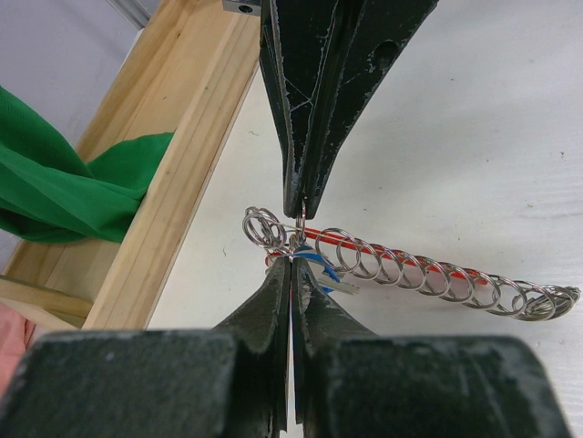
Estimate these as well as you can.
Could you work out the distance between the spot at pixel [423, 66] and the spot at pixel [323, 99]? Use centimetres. 23 centimetres
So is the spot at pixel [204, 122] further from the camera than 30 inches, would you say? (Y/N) N
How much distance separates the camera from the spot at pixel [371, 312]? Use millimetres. 234 millimetres
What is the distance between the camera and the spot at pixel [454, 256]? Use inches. 9 inches
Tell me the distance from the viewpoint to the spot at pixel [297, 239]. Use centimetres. 15 centimetres
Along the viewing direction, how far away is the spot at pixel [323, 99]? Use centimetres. 12 centimetres
